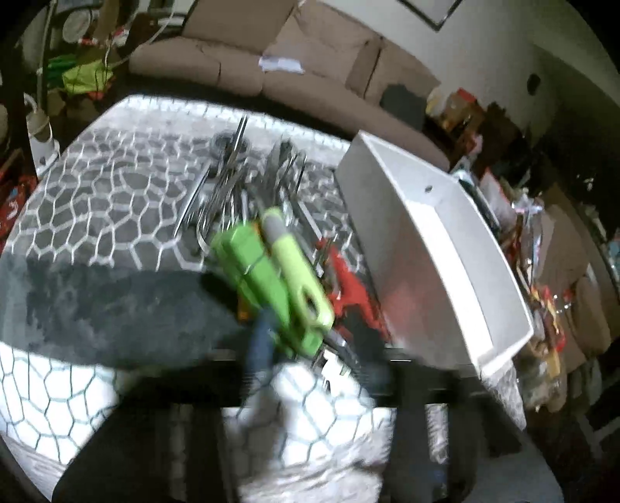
1. Report the depth value at the surface at 170,351.
Its depth is about 157 millimeters.
2. Which is farther away in this picture, the surface at 142,203 or the surface at 385,71?
The surface at 385,71, it's more distant.
3. What depth does the camera see the surface at 197,312 at?
It's roughly 188 millimeters from the lens.
4. If I'm looking through this camera, how far away is the surface at 387,88?
1229 millimeters from the camera.
5. Is the separation between the surface at 305,116 and the camera under 500 millimeters? Write 1 for yes and 0 for no.
0
6. Depth reading at the surface at 331,57?
1041 millimeters, roughly.
7. Give an estimate of the distance between the surface at 385,71 and the surface at 331,57.
They're about 399 millimeters apart.
